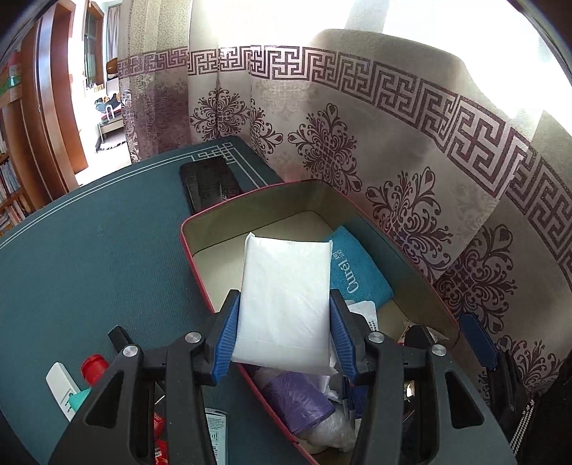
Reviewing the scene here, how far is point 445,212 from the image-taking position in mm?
134

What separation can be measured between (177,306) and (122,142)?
3.017m

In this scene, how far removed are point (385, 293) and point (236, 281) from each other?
156mm

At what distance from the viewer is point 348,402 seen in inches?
4.73

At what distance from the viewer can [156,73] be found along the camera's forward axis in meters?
0.287

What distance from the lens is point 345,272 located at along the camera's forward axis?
0.644 feet

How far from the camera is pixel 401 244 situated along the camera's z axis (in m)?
0.197

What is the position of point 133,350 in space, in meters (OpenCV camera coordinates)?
(-0.057, 0.042, 0.062)

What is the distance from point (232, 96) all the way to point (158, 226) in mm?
270

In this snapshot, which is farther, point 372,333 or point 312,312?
point 312,312

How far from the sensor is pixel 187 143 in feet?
1.410

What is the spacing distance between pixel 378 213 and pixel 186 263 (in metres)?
0.226

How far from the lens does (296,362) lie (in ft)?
0.316

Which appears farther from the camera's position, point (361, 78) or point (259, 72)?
point (259, 72)

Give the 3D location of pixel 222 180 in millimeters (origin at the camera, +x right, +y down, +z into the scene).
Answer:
(-89, -87, 308)

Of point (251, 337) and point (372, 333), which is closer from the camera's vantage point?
point (372, 333)

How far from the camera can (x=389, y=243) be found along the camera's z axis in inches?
8.20
